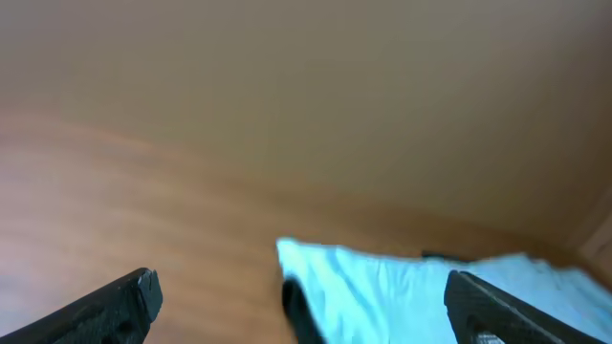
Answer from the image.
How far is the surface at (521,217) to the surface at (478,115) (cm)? 24.3 cm
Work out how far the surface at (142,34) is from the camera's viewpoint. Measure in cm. 56.7 cm
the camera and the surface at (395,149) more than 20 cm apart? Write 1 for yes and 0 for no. 1
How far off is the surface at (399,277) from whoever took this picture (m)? 0.408 m
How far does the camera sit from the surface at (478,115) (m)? 0.557 m
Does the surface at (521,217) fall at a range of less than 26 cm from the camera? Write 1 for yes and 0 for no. 0
